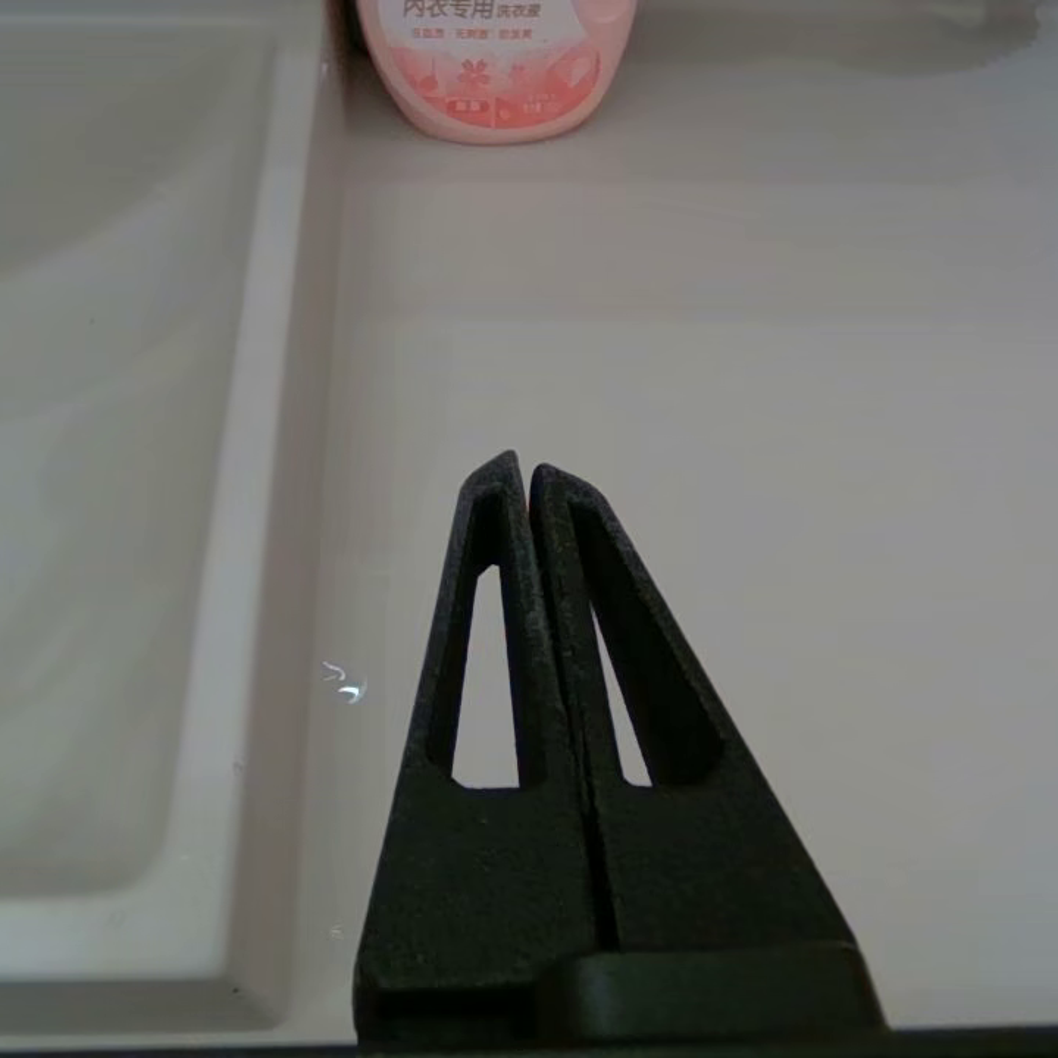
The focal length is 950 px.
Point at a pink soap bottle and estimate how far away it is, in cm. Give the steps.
Location: (497, 68)
Opposite edges: (379, 72), (614, 72)
Span in the image = 614 - 379 = 235 px
Actual span ≈ 9.3 cm
Depth = focal length * actual span / span in the image = 950 * 9.3 / 235 = 37.6 cm
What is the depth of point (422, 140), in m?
0.398
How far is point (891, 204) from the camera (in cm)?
38.1
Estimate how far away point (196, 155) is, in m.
0.374
